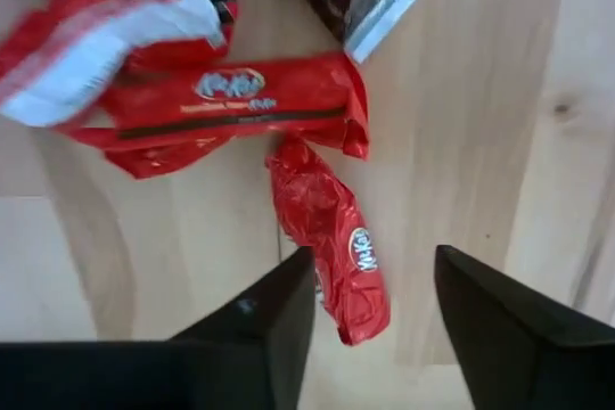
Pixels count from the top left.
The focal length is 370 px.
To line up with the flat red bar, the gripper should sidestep left.
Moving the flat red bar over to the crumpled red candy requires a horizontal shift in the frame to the right.
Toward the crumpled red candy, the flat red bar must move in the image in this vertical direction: down.
